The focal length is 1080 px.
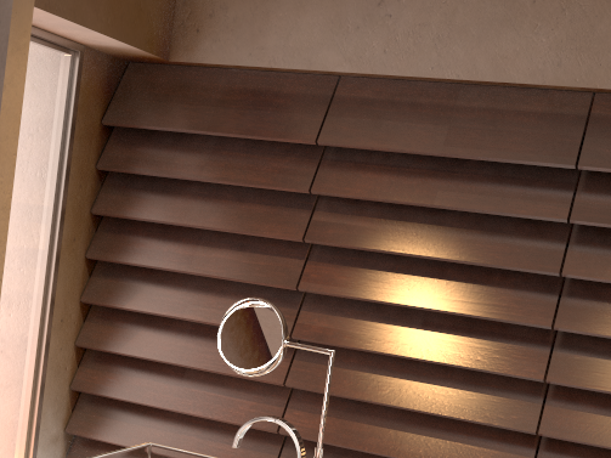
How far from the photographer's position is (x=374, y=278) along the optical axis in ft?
13.5

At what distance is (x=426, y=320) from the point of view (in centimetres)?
406

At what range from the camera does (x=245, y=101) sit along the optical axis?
173 inches

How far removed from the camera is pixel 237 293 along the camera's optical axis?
171 inches

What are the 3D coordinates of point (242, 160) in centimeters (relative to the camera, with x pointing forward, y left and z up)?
(435, 25, 27)

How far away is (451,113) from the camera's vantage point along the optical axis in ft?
13.4

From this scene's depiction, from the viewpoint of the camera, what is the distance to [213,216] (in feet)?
14.3

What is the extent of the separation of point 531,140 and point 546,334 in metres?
0.70

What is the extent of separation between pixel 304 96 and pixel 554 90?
0.97 metres

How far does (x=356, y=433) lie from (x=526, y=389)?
662 mm

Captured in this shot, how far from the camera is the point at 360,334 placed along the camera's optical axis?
4.10m

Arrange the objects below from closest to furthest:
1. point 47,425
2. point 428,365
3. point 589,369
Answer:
point 589,369
point 428,365
point 47,425

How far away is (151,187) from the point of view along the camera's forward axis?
452cm

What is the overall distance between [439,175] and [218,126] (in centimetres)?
92

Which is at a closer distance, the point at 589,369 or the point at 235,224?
the point at 589,369

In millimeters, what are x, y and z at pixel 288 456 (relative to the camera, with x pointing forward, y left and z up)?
(4206, 67, -897)

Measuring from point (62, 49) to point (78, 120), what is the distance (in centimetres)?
29

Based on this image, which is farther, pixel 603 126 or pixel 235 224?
pixel 235 224

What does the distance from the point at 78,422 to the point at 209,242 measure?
97 centimetres

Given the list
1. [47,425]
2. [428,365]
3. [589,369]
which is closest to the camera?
[589,369]

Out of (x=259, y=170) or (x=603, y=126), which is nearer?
(x=603, y=126)

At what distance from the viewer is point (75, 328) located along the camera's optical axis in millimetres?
4548

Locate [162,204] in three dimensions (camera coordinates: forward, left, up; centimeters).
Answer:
(446, 59, 10)
